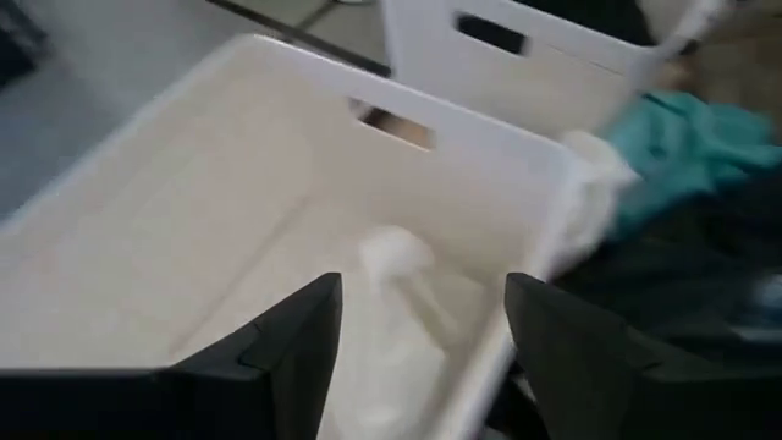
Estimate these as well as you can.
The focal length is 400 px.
Q1. Measure how far the white garment at <397, 264> is from the gripper's fingertips. I need it in centimeters. Tell me briefly.
A1. Roughly 23.6 centimetres.

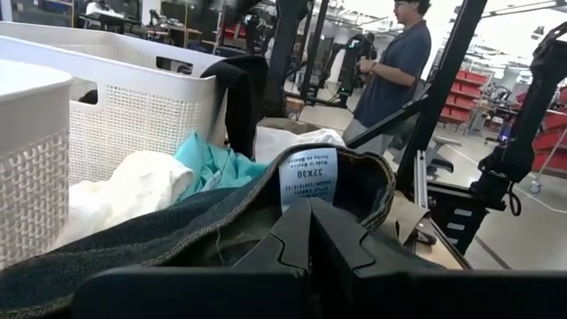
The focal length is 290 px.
Q2. Measure how far the white size label is from the gripper's fingertips. I need it in centimeters. Tell me briefly.
A2. Roughly 4.3 centimetres.

